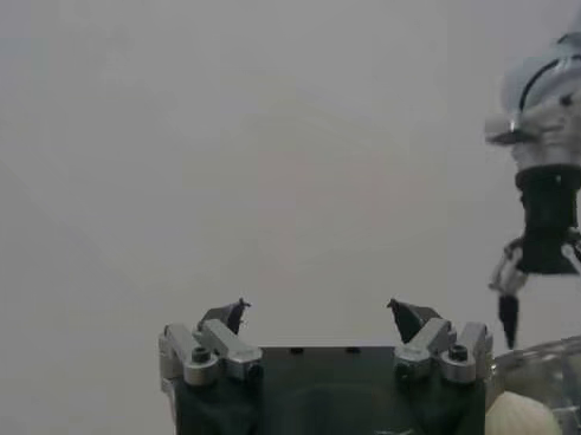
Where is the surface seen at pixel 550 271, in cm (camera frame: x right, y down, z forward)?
(26.5, 5.5, 38.7)

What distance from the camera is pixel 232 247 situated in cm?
68.9

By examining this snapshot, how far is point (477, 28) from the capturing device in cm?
77.7

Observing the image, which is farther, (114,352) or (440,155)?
(440,155)

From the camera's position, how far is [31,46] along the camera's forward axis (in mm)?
676

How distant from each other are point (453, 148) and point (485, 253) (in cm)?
21.4

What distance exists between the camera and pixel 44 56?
678mm

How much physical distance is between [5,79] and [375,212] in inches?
27.10

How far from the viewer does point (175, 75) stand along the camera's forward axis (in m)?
0.70

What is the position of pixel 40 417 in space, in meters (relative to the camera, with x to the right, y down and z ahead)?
(-0.399, 0.320, 0.622)

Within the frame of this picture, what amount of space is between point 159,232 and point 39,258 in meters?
0.20

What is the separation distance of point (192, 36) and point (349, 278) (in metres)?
0.53

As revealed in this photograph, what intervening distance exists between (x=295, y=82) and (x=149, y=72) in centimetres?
26.2

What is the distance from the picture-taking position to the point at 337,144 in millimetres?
731

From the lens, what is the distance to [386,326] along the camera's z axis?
69.6cm

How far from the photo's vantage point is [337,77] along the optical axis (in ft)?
2.42

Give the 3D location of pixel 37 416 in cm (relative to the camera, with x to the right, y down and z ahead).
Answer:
(-40.4, 31.8, 62.2)

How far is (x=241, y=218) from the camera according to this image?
697mm

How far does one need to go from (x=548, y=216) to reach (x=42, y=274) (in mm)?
732

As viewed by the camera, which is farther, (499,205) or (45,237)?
(499,205)
